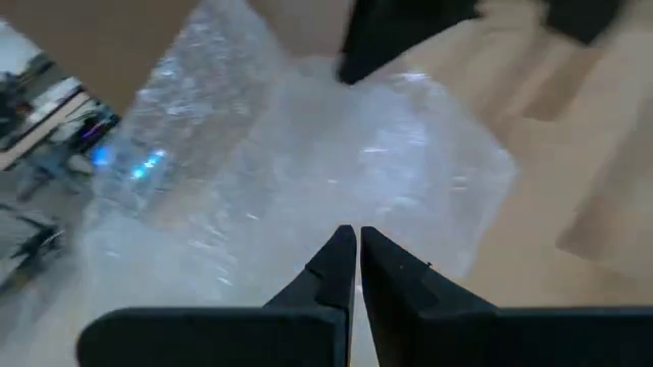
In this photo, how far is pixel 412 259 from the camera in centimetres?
7.9

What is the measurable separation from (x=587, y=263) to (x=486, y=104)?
17.9 cm

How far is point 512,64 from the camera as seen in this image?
0.343 m

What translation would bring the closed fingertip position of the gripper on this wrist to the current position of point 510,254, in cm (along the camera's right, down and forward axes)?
(11.7, 2.8, 12.1)

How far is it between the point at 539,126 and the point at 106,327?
0.328m

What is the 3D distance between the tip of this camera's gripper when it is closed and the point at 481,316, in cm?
7.2

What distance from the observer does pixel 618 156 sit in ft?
0.769

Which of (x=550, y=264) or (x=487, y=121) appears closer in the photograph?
(x=550, y=264)

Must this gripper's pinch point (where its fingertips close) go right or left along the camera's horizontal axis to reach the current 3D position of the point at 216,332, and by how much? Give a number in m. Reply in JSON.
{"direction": "left", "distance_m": 0.022}

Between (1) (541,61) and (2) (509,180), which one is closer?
(2) (509,180)

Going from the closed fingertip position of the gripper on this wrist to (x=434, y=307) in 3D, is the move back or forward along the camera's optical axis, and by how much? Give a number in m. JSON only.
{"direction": "back", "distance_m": 0.052}

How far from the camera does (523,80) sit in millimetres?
323

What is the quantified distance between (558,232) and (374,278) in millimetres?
202

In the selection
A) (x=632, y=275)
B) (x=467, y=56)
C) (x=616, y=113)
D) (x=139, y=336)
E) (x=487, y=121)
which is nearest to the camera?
(x=139, y=336)

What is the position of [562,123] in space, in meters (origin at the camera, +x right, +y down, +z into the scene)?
(0.194, -0.053, 0.272)

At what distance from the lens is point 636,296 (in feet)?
0.604

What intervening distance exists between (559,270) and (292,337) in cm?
23.4

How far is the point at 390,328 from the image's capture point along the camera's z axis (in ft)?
0.237

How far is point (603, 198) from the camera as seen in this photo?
0.731 ft

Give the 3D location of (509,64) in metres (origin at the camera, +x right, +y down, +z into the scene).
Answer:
(0.190, -0.129, 0.346)

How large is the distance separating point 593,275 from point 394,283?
0.200m

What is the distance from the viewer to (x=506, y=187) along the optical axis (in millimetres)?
262

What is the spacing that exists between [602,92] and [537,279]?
0.581ft

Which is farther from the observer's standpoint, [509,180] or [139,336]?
[509,180]

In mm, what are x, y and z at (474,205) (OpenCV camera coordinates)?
(117, 15, 265)

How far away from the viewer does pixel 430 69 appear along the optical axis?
0.405 meters

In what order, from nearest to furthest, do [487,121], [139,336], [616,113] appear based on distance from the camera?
[139,336] < [616,113] < [487,121]
